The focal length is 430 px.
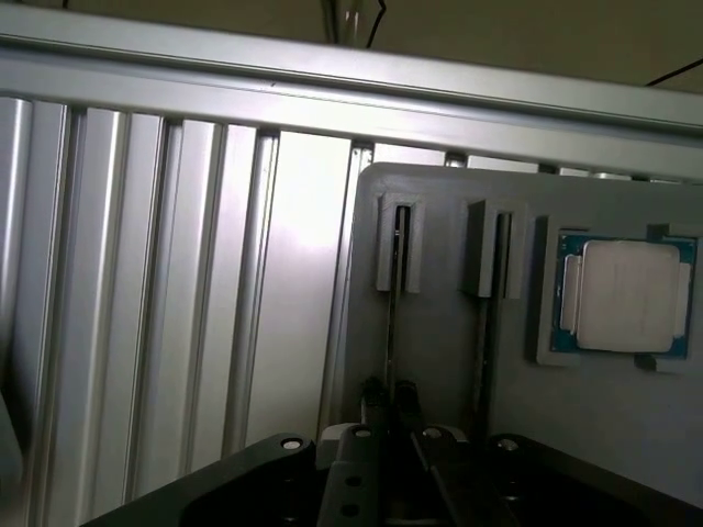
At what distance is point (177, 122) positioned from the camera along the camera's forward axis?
7.15 inches

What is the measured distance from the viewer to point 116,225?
0.180m

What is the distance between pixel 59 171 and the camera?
0.177 metres

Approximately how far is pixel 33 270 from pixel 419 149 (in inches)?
6.63

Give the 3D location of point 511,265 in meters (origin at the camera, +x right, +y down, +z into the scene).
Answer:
(0.061, -0.001, 0.165)

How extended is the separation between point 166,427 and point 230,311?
0.058m

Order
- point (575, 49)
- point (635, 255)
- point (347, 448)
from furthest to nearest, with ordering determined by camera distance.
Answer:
point (575, 49)
point (635, 255)
point (347, 448)

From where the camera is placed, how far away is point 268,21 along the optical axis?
103.1cm

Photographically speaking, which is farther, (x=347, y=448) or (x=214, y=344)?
(x=214, y=344)

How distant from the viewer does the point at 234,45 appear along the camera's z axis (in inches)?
6.94

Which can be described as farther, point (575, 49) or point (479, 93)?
point (575, 49)

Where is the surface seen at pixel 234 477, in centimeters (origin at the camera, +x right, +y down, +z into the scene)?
(-2.3, 4.2, 8.6)

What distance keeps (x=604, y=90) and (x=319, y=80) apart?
121 mm

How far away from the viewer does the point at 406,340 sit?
0.179 metres

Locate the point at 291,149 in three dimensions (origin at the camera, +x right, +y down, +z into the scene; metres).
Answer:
(-0.025, -0.050, 0.181)

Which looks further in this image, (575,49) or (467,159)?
(575,49)

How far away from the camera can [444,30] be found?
39.96 inches

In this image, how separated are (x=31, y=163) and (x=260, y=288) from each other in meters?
0.108

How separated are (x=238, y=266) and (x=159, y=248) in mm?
35

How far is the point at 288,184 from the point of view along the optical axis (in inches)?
7.15

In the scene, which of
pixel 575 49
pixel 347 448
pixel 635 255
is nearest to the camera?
pixel 347 448

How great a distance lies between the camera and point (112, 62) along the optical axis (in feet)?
0.592
